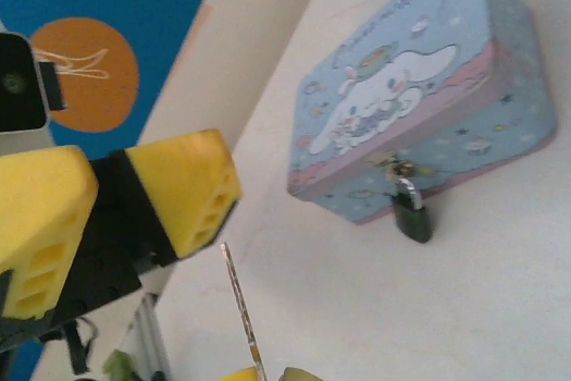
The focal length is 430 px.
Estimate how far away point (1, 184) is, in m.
0.115
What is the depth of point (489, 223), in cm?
27.1
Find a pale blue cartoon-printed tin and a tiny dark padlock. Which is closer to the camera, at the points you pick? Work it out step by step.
Pale blue cartoon-printed tin: pixel (433, 89), depth ≈ 24.5 cm
Tiny dark padlock: pixel (411, 212), depth ≈ 29.2 cm
Compare the depths: 24.5 < 29.2
Closer to the camera: pale blue cartoon-printed tin
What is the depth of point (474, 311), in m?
0.258
